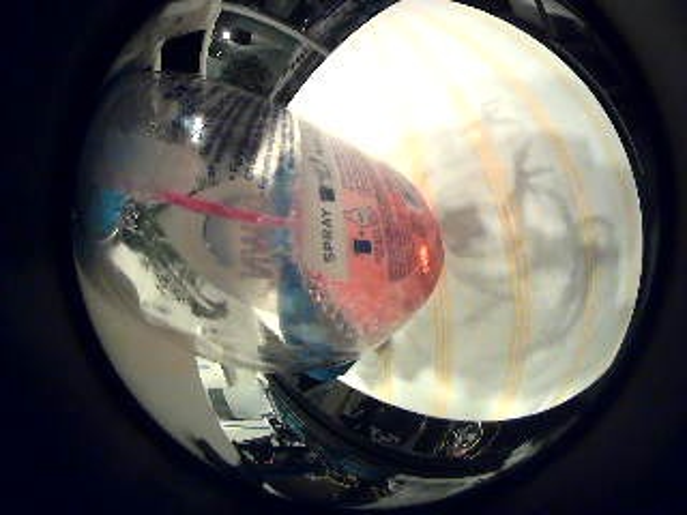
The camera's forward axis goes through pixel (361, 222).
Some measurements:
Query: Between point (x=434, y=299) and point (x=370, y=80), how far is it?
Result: 36.2 cm.
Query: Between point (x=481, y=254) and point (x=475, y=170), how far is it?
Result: 7.2 cm.
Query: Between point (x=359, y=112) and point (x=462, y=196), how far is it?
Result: 22.3 cm.
